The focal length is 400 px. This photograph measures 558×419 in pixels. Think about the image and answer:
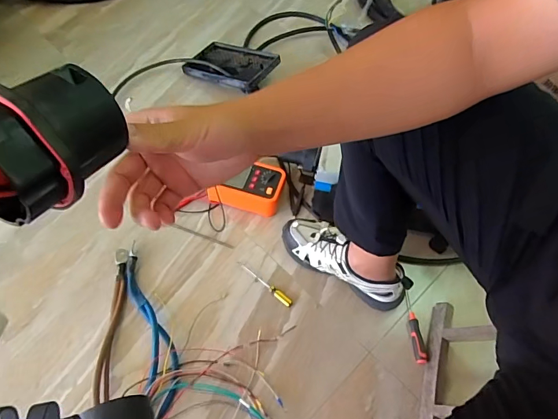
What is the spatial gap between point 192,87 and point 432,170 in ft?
3.04

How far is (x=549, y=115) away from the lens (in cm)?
41.5

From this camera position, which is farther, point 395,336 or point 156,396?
point 395,336

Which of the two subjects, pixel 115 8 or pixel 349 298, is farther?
pixel 115 8

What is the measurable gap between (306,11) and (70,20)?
81.1 centimetres

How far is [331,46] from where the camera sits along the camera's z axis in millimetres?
1338

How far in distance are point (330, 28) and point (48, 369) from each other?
1.23m

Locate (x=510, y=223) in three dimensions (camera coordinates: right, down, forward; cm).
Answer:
(24.9, 1.5, 42.3)

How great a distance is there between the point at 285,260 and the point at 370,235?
0.28m

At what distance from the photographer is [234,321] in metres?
0.80

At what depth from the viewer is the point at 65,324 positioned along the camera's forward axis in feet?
2.64

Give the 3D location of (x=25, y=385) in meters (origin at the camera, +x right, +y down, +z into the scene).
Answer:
(-0.428, 0.298, 0.701)

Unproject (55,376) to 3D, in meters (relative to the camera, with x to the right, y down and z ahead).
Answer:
(-0.387, 0.290, 0.715)

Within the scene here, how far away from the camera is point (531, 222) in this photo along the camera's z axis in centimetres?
40.9

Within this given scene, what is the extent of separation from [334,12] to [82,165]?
1327 millimetres

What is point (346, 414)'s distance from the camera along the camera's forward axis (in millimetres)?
702

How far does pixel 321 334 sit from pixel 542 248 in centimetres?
48.1

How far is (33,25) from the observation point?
1321 mm

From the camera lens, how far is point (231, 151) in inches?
13.12

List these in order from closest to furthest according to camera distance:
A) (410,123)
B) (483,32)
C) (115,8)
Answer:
(483,32), (410,123), (115,8)

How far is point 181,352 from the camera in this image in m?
0.74

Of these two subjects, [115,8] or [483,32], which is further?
[115,8]

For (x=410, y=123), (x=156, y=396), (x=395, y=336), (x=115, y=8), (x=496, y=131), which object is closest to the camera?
(x=410, y=123)
